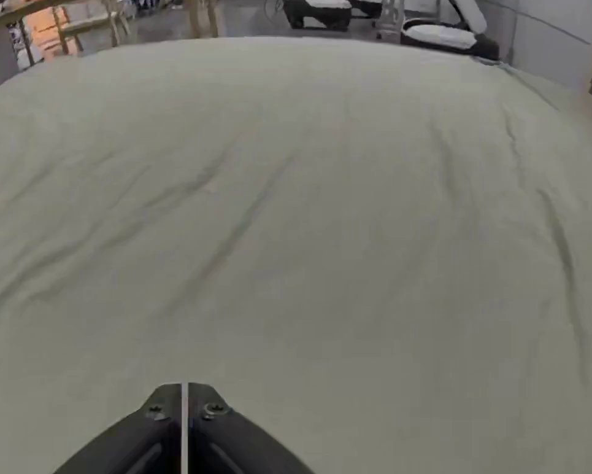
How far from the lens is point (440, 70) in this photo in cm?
73.5

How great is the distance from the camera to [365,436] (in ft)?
0.562

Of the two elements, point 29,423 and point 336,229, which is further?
point 336,229

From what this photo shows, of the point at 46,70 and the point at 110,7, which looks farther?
the point at 110,7

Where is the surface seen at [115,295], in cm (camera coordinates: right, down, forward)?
(-12.7, 4.3, 22.3)

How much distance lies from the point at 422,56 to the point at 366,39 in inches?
106.06

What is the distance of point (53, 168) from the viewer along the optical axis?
1.159 feet

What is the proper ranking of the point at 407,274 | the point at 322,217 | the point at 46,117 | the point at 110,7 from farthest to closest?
the point at 110,7 > the point at 46,117 > the point at 322,217 > the point at 407,274

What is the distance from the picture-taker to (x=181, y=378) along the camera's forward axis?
0.185 meters

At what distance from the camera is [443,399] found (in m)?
0.189

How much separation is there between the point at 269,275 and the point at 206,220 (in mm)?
83

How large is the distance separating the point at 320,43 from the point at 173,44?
1.461 ft

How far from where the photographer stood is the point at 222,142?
0.401 metres

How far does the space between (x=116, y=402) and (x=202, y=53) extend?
855 millimetres

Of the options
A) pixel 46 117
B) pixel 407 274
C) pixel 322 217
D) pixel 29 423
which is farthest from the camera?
pixel 46 117

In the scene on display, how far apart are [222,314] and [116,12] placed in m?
3.281

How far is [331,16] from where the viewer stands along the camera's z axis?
317.4 centimetres

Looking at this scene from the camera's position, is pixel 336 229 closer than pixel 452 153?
Yes

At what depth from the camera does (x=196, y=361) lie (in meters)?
0.195

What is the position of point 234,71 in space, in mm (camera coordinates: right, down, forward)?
(-108, -332, 644)

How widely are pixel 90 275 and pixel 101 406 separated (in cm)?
11.1

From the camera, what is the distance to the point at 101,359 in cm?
18.5

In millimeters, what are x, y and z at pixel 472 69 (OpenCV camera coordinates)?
(488, -416, 795)
